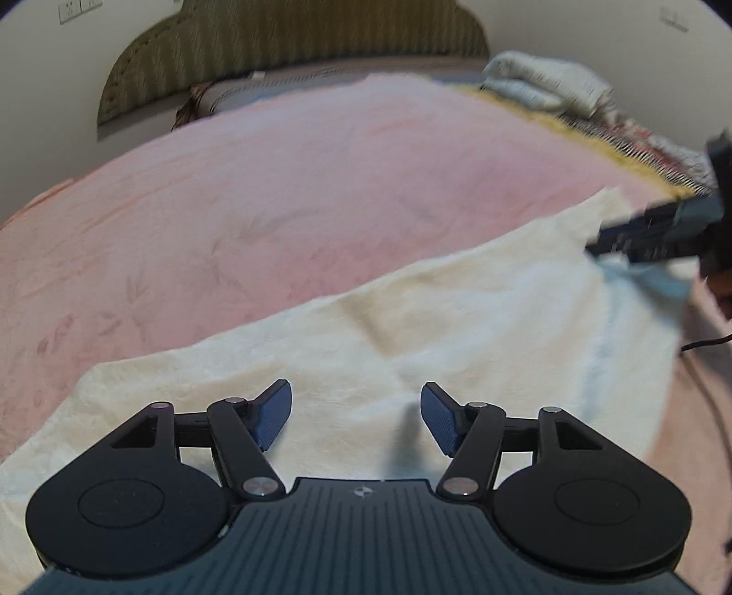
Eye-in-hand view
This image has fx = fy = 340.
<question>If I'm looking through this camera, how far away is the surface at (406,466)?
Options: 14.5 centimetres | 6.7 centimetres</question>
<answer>14.5 centimetres</answer>
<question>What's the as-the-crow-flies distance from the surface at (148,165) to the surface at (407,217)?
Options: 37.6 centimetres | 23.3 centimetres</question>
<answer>37.6 centimetres</answer>
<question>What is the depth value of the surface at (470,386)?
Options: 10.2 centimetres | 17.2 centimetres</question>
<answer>17.2 centimetres</answer>
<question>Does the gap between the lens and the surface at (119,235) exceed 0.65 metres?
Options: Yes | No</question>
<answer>No</answer>
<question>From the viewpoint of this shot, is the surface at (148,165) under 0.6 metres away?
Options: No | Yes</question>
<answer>Yes</answer>
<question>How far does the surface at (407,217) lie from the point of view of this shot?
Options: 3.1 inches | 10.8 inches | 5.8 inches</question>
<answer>10.8 inches</answer>
